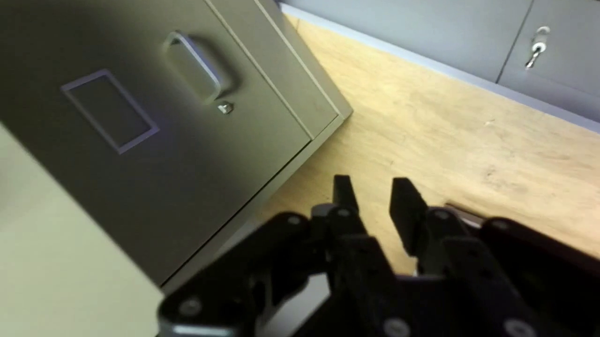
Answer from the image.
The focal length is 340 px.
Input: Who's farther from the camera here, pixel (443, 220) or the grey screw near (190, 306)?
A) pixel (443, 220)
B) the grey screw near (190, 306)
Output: A
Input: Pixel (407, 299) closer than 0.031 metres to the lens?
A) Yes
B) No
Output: B
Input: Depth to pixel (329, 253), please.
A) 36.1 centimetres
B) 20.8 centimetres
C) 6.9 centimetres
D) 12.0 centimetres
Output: D
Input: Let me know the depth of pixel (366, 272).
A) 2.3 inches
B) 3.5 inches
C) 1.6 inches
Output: B
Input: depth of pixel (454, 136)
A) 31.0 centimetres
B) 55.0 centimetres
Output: B
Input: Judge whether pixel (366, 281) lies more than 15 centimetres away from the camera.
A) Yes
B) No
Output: B
